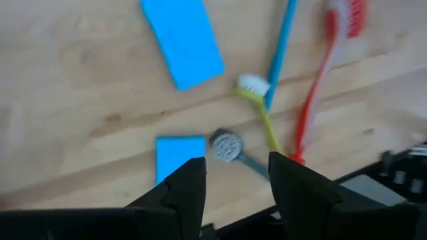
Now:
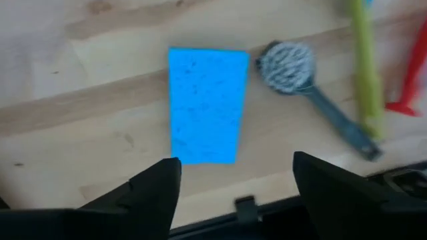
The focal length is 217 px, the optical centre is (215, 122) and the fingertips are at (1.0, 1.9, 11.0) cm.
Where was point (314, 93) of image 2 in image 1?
[244, 157]
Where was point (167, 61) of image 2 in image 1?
[154, 143]
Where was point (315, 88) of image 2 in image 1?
[244, 154]
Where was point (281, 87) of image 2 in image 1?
[224, 159]
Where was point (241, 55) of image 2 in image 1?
[201, 139]
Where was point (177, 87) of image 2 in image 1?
[161, 160]
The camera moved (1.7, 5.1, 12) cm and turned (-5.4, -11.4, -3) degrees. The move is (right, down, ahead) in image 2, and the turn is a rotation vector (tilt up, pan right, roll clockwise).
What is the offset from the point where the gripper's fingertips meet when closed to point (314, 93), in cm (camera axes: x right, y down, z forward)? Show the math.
Same point in image 1: (244, 157)
Lens distortion: small
Without the rotation = (244, 157) rotated by (5.4, 11.4, 3) degrees = (288, 140)
Parallax in y = 140 - 93 = 47 px
Pixels from centre = 140 - 122 = 18 px
Depth = (focal length * move down - pixels from centre * move ahead) / parallax = (217 * 5.1 - 18 * 12) / 47 = (1106.7 - 216) / 47 = 890.7 / 47 = 19.0 cm
Right of the camera = (x - centre x) * depth / focal length = (314 - 215) * 19.0 / 217 = 8.7 cm
Down from the camera = (y - centre y) * depth / focal length = (93 - 122) * 19.0 / 217 = -2.5 cm
Offset = (right, down, depth) - fingertips = (8.7, -2.5, 19.0) - (1.0, 1.9, 11.0) = (7.7, -4.4, 8.0) cm
Between the fingers? no
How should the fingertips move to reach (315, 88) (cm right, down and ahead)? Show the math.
Same point in image 1: (244, 154)
Lens distortion: small
Without the rotation = (244, 154) rotated by (5.4, 11.4, 3) degrees = (288, 137)
Parallax in y = 137 - 88 = 49 px
Pixels from centre = 137 - 122 = 15 px
Depth = (focal length * move down - pixels from centre * move ahead) / parallax = (217 * 5.1 - 15 * 12) / 49 = (1106.7 - 180) / 49 = 926.7 / 49 = 18.9 cm
Right of the camera = (x - centre x) * depth / focal length = (315 - 215) * 18.9 / 217 = 8.7 cm
Down from the camera = (y - centre y) * depth / focal length = (88 - 122) * 18.9 / 217 = -3.0 cm
Offset = (right, down, depth) - fingertips = (8.7, -3.0, 18.9) - (1.0, 1.9, 11.0) = (7.7, -4.9, 7.9) cm
Between the fingers? no
